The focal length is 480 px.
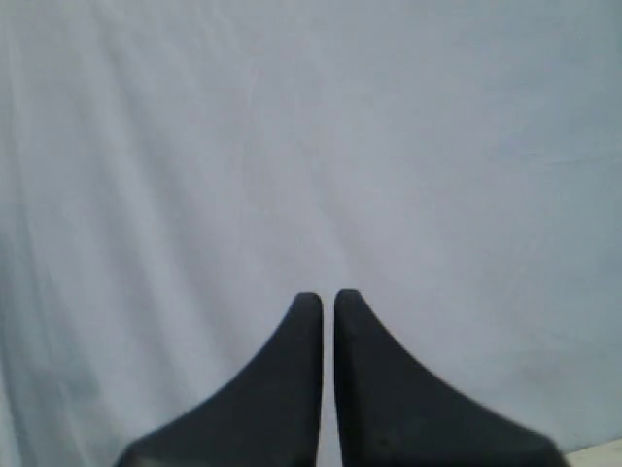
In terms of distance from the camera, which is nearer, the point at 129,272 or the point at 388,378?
the point at 388,378

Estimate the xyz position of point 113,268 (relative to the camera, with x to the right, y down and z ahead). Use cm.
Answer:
(-31.9, 8.7, 78.2)

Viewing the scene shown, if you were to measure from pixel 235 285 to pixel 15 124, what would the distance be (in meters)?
0.475

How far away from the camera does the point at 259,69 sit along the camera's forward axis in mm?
730

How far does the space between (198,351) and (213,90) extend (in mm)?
406

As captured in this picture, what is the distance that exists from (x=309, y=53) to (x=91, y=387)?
63.8cm

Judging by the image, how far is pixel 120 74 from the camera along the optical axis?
2.539 feet

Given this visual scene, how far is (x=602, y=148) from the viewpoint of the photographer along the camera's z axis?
0.636 m

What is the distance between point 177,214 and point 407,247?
35.9cm

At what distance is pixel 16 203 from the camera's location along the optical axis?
0.820 m

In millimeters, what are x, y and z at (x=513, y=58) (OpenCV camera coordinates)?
(279, -213, 663)

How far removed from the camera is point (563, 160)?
0.644 m

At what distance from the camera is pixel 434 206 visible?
67.4cm

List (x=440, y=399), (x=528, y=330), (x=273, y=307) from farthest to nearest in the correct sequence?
(x=273, y=307)
(x=528, y=330)
(x=440, y=399)

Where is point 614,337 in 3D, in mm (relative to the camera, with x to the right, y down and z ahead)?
(393, 158, 623)

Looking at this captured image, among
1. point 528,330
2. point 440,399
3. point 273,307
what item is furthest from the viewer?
point 273,307

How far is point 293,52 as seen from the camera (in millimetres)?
720

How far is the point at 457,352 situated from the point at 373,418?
0.655 m

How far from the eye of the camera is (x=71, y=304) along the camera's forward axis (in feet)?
2.623

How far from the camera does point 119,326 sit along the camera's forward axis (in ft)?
2.561

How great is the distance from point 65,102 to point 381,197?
53.9cm

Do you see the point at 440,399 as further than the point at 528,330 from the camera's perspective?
No

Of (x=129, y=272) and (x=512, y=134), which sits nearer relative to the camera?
(x=512, y=134)
